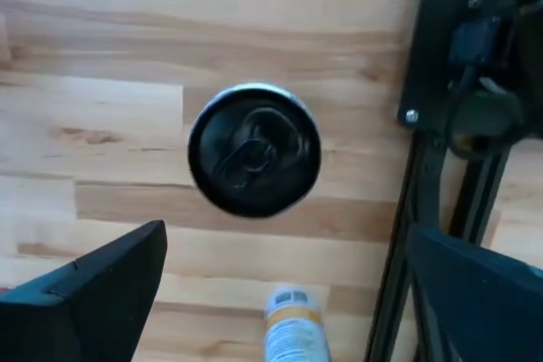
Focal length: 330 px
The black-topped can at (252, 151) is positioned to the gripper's left.
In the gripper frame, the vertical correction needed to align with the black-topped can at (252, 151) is 0.021 m up.
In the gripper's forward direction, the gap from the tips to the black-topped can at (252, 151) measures 0.032 m.
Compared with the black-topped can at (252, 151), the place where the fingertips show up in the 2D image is lower.
